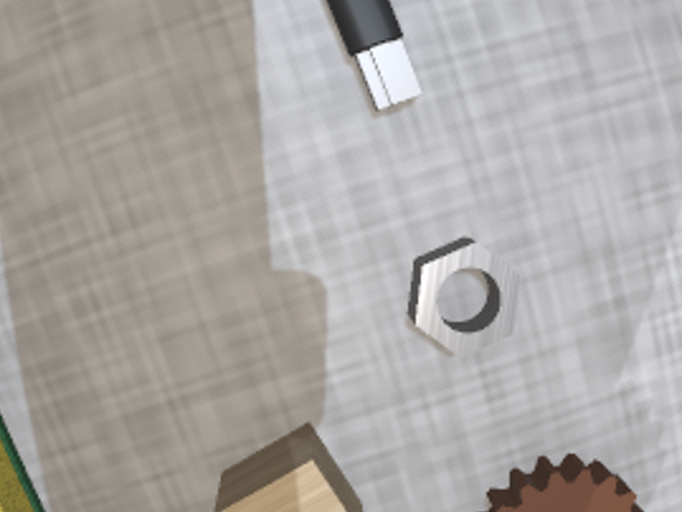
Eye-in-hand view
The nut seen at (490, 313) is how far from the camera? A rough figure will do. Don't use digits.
twenty centimetres

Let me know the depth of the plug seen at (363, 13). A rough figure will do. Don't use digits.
nineteen centimetres

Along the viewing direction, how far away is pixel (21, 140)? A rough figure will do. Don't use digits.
twenty centimetres

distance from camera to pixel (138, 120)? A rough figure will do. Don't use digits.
twenty centimetres

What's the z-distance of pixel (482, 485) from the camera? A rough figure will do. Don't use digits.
twenty-two centimetres

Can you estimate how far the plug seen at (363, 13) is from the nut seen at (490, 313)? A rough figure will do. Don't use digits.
eight centimetres

